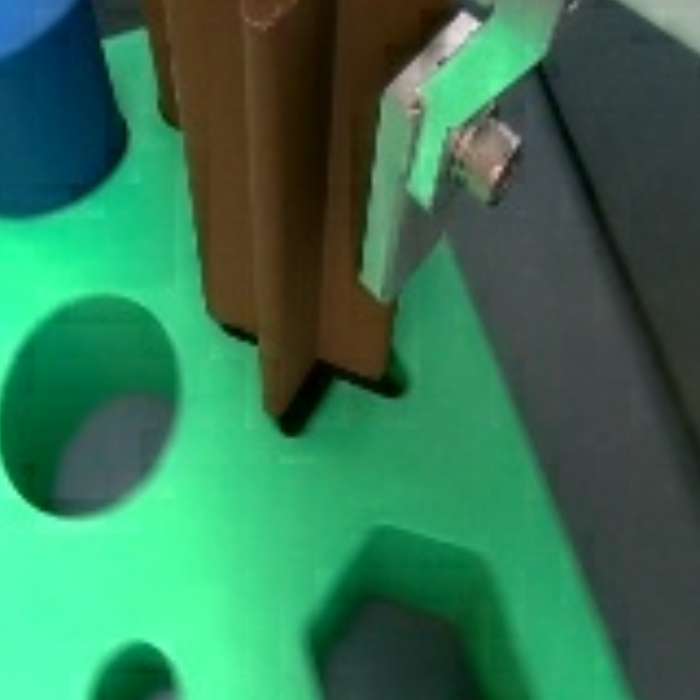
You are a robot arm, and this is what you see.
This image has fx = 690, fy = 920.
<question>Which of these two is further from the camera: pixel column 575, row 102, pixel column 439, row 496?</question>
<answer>pixel column 575, row 102</answer>
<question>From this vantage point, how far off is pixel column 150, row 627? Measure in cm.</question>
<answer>about 16.6 centimeters</answer>
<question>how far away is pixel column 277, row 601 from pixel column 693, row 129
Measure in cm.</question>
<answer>about 19.6 centimeters</answer>
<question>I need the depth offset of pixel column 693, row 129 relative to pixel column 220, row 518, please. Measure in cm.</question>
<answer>about 7.9 centimeters</answer>
